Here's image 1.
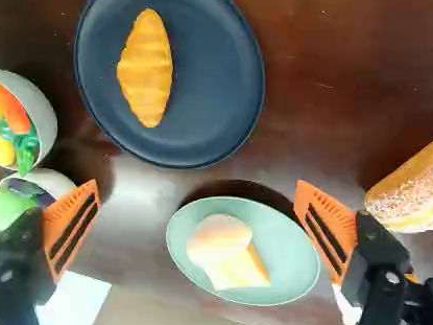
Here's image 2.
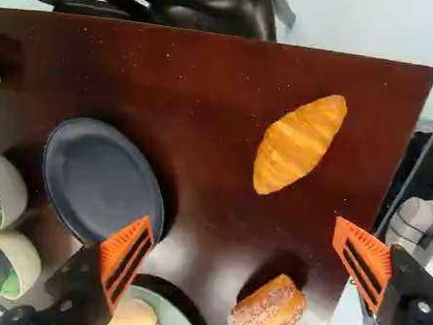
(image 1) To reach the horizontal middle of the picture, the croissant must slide right.
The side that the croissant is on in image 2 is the right.
